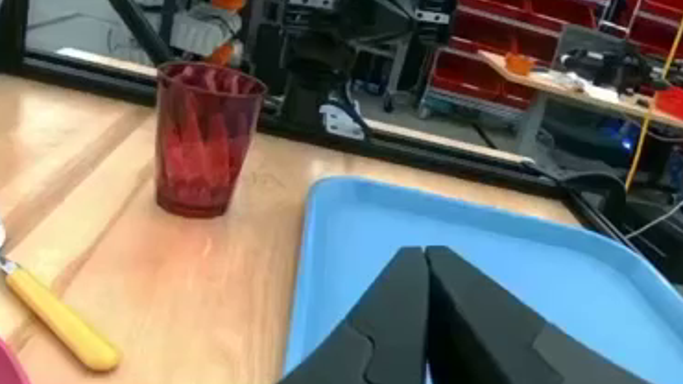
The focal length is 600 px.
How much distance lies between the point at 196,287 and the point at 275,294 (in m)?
0.06

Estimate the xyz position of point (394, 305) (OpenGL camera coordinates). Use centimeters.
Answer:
(0.7, -1.5, -8.0)

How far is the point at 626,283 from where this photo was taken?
0.58 metres

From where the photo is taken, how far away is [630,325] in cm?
50.3

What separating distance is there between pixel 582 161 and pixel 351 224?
9.841 feet

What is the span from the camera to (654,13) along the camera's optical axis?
396.6cm

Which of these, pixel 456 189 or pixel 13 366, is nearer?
pixel 13 366

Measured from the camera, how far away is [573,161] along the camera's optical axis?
126.47 inches

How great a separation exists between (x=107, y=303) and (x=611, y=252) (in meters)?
0.48

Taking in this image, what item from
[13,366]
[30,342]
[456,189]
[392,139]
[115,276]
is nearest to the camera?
[13,366]

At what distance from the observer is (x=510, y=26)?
12.621ft

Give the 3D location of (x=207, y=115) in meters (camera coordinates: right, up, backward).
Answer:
(-0.101, 0.058, -0.458)

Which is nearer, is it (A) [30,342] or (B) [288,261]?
(A) [30,342]

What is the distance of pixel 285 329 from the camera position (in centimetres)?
39.3

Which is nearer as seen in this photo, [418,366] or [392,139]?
[418,366]

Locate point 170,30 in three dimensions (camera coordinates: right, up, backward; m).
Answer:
(-0.728, 0.691, -2.561)

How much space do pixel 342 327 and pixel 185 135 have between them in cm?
41.4

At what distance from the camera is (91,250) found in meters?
0.42

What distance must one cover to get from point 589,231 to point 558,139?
2.77 m

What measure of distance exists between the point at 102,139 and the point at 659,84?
8.600ft

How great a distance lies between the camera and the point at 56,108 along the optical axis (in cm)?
65.2

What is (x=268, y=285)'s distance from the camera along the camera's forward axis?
0.44m

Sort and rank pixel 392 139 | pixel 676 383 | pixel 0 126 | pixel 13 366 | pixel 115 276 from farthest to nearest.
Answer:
pixel 392 139, pixel 0 126, pixel 676 383, pixel 115 276, pixel 13 366
